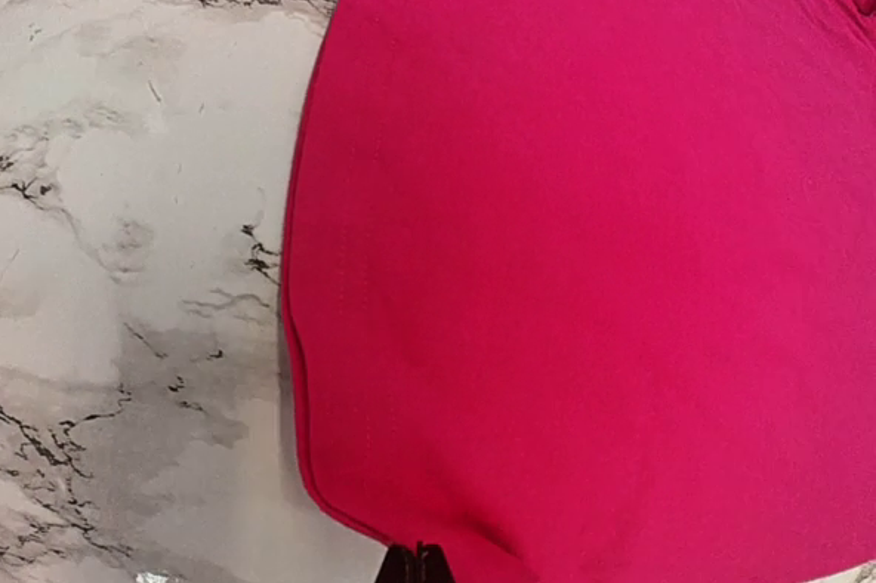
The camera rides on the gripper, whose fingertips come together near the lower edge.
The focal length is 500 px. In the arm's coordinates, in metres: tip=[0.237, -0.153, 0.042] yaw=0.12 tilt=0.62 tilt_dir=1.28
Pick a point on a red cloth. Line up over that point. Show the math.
Red cloth: pixel (582, 265)
Spot straight below the gripper: (381, 518)
Gap right in the image ≈ 0.068 m
Gap up in the image ≈ 0.073 m
Image right, in the arm's axes = (cos(yaw), sin(yaw)) = (cos(0.12), sin(0.12)) = (0.993, 0.120)
Image up, in the arm's axes = (-sin(yaw), cos(yaw)) = (-0.120, 0.993)
Move = gap right · image right + gap up · image up = 0.068 · (0.993, 0.120) + 0.073 · (-0.120, 0.993) = (0.059, 0.081) m
Goal = tip + move = (0.237, -0.153) + (0.059, 0.081) = (0.296, -0.072) m
Length of the move = √(0.059² + 0.081²) = 0.100 m
Lined up before moving (within 0.02 m)? 0.100 ≥ 0.02, so no
